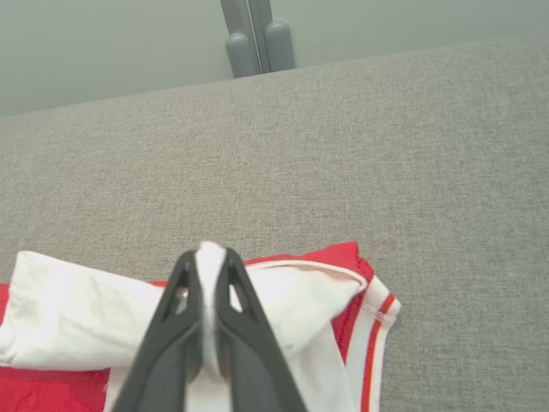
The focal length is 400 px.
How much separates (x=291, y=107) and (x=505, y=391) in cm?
22.8

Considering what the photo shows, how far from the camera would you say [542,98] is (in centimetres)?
29.9

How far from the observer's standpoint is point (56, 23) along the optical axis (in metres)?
0.598

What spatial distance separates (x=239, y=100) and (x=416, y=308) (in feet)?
0.714

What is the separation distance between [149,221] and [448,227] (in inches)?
7.26

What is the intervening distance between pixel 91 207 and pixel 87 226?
18 millimetres

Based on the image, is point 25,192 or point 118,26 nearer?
point 25,192

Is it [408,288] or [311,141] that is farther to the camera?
[311,141]

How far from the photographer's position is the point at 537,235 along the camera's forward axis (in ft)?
0.775

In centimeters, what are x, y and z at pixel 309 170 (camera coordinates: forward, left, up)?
(28.3, -2.2, 2.3)

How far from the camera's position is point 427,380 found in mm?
197

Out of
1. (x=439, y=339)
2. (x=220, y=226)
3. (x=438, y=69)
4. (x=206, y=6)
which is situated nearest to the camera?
(x=439, y=339)

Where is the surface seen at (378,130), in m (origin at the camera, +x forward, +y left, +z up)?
(0.299, -0.070, 0.051)

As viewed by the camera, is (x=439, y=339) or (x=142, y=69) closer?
(x=439, y=339)

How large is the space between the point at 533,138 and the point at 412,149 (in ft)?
0.223

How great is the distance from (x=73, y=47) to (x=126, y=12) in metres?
0.117

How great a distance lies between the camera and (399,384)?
196mm

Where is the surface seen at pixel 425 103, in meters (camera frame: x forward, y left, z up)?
(0.310, -0.103, 0.071)

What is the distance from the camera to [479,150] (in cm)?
27.7

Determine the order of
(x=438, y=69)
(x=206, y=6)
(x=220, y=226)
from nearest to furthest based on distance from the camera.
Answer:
(x=220, y=226) < (x=438, y=69) < (x=206, y=6)

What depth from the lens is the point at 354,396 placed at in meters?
0.191

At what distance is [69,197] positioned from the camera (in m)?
0.302

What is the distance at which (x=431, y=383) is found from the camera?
0.642 ft
